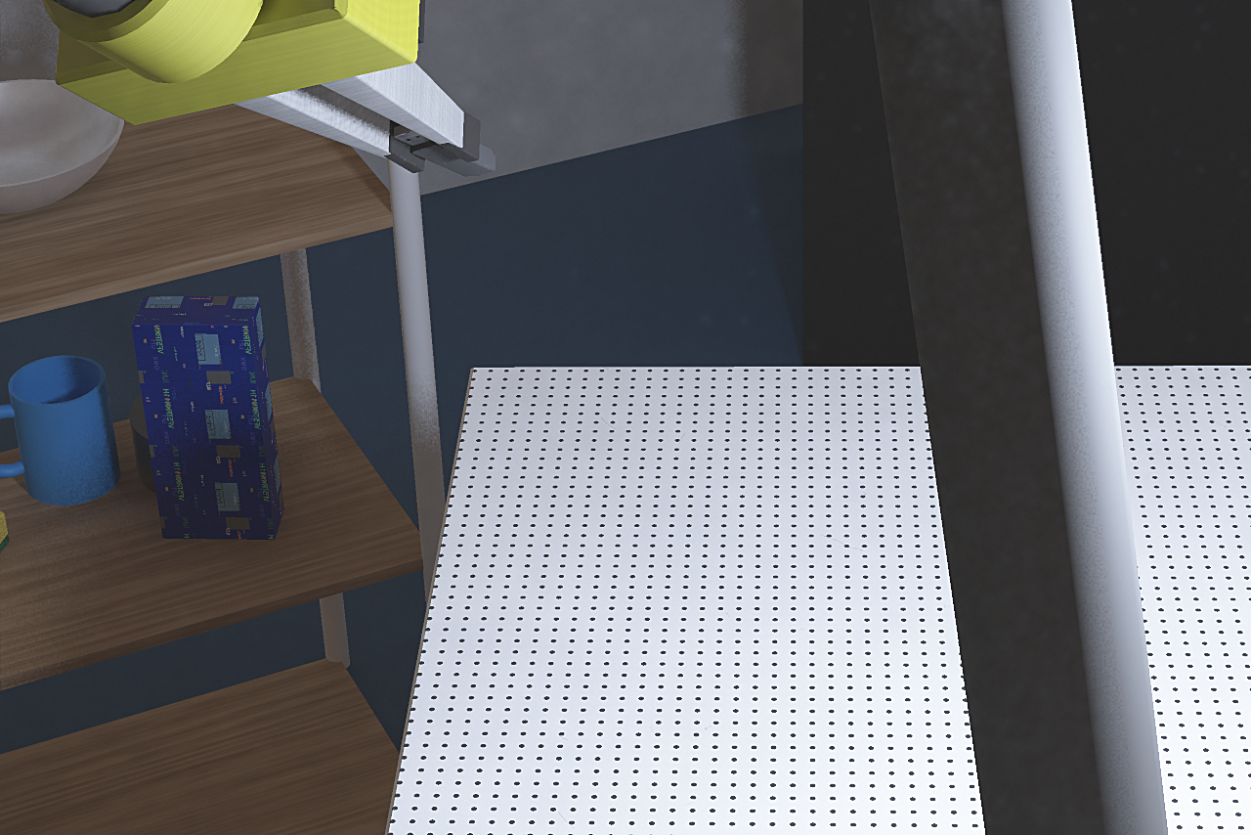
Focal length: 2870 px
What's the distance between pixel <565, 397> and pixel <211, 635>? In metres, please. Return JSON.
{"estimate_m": 1.00}
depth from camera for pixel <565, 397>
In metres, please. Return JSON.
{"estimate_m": 1.54}
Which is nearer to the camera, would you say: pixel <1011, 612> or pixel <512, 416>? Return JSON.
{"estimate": "pixel <1011, 612>"}
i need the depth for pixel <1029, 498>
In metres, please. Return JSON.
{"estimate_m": 0.84}
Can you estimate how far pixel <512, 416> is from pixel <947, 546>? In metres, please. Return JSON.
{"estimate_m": 0.67}
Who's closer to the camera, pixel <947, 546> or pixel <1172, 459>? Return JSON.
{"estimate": "pixel <947, 546>"}
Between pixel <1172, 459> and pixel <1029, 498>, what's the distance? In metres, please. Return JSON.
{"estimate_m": 0.65}
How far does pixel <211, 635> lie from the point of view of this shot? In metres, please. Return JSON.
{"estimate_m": 2.46}
